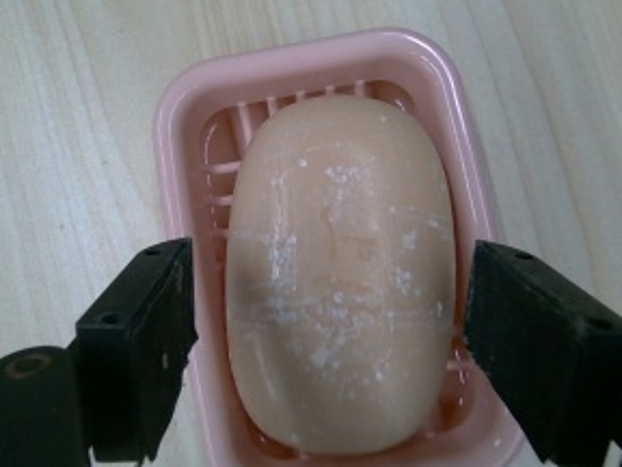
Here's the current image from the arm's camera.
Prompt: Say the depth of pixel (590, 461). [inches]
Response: Pixel (590, 461) sits about 2.8in away.

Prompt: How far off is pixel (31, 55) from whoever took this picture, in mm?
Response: Somewhere near 161mm.

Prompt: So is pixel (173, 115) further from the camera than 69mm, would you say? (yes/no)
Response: Yes.

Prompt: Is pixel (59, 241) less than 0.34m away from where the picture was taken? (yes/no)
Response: Yes.

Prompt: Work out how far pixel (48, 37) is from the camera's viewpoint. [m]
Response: Pixel (48, 37) sits about 0.161m away.

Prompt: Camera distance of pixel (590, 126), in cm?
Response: Maybe 16.2cm.

